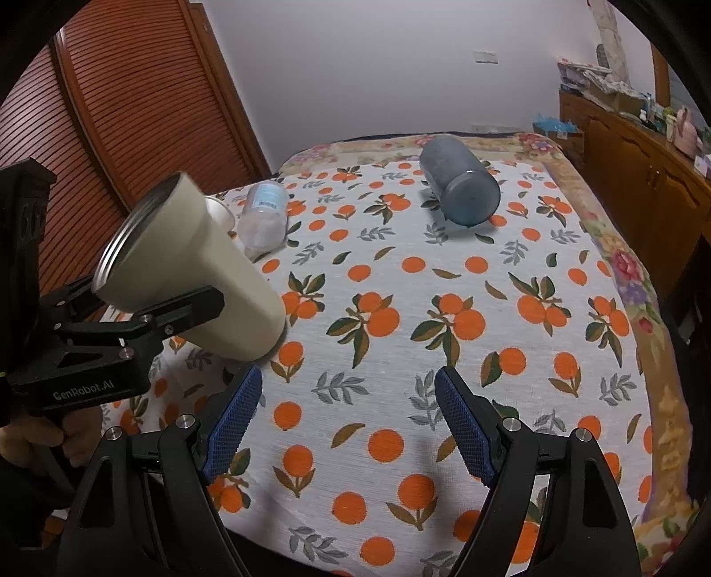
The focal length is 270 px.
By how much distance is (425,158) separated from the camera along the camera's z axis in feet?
0.893

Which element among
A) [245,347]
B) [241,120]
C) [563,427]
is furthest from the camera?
[241,120]

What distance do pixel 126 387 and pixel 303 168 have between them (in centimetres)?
123.5

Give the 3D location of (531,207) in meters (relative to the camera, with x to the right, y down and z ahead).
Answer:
(0.211, -0.100, 0.251)

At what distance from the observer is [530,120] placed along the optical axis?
1433mm

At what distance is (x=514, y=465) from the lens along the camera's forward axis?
54 millimetres

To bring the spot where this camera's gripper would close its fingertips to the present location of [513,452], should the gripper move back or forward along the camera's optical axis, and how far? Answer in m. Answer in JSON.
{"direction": "back", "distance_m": 0.070}

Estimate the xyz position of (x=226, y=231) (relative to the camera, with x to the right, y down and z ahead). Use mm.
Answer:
(-164, -86, 338)

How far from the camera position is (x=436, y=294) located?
208 mm

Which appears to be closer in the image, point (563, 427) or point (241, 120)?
point (563, 427)

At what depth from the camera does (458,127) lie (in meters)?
1.690

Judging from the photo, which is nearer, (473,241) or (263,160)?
(473,241)

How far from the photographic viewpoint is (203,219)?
126 millimetres

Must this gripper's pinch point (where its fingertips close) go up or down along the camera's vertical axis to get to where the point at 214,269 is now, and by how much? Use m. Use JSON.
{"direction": "up", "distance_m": 0.050}

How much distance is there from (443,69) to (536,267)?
2.028 m

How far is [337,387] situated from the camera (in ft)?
0.584

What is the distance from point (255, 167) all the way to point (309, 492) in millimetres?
1494

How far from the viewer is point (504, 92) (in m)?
1.348

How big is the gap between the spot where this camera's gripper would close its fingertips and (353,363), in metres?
0.059

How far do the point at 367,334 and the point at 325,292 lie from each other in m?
0.060

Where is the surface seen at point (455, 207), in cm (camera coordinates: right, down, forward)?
(10.1, -8.2, 23.3)

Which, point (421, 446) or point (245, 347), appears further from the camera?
point (245, 347)

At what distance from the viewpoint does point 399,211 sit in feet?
0.970

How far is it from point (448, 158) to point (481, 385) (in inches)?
8.45

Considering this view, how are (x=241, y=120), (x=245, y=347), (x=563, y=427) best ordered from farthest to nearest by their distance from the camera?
(x=241, y=120) → (x=245, y=347) → (x=563, y=427)

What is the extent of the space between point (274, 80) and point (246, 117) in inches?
16.27

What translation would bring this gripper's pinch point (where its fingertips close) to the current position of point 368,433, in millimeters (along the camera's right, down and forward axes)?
(12, 48, 22)
